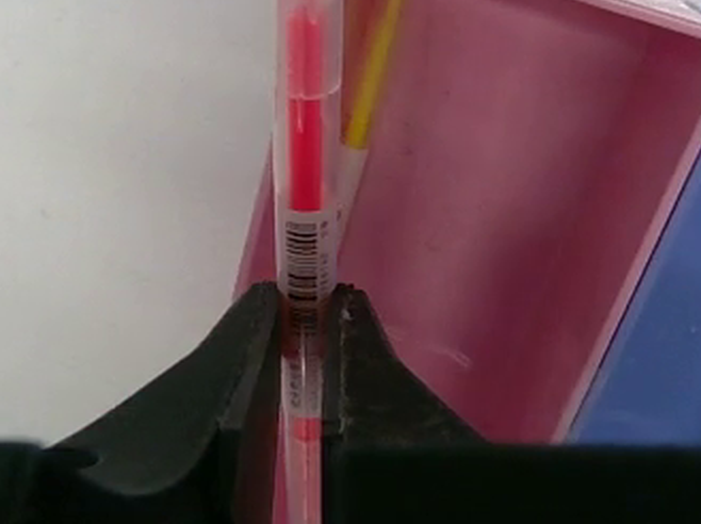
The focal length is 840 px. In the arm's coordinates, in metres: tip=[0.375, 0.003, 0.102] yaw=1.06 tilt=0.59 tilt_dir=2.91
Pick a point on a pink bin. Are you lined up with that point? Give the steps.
Pink bin: pixel (546, 118)
Where the gripper would land: (307, 306)
Gap right in the picture ~ 0.043 m
Gap up in the picture ~ 0.019 m
Picture right, in the arm's axes = (cos(yaw), sin(yaw)) = (cos(1.06), sin(1.06)) = (0.489, 0.872)
Picture up, in the arm's axes = (-sin(yaw), cos(yaw)) = (-0.872, 0.489)
Move = gap right * picture right + gap up * picture up = 0.043 * (0.489, 0.872) + 0.019 * (-0.872, 0.489) = (0.004, 0.047) m
Target = tip + move = (0.375, 0.003) + (0.004, 0.047) = (0.379, 0.050) m
Distance to move = sqrt(0.004**2 + 0.047**2) = 0.047 m
Lined up (within 0.02 m)? 0.047 >= 0.02, so no
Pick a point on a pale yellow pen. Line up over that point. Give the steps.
Pale yellow pen: pixel (384, 33)
Where the gripper would land: (307, 306)
Gap right in the picture ~ 0.002 m
Gap up in the picture ~ 0.040 m
Picture right, in the arm's axes = (cos(yaw), sin(yaw)) = (cos(1.06), sin(1.06)) = (0.489, 0.872)
Picture up, in the arm's axes = (-sin(yaw), cos(yaw)) = (-0.872, 0.489)
Move = gap right * picture right + gap up * picture up = 0.002 * (0.489, 0.872) + 0.040 * (-0.872, 0.489) = (-0.034, 0.021) m
Target = tip + move = (0.375, 0.003) + (-0.034, 0.021) = (0.341, 0.024) m
Distance to move = sqrt((-0.034)**2 + 0.021**2) = 0.040 m
Lined up before the move (within 0.02 m)? 0.040 >= 0.02, so no
